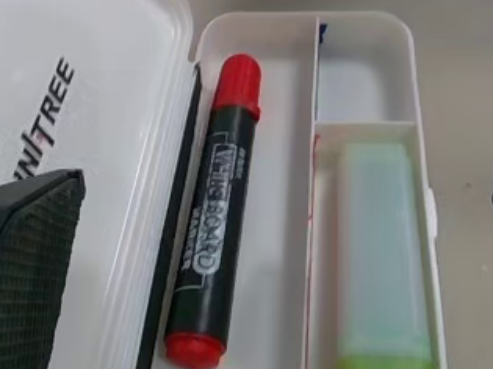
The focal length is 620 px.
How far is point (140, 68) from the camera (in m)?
0.231
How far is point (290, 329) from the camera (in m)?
0.182
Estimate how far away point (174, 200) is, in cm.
21.6
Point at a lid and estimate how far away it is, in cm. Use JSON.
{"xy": [38, 61], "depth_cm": 18.7}
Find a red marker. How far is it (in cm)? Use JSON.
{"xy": [197, 322], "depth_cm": 17.4}
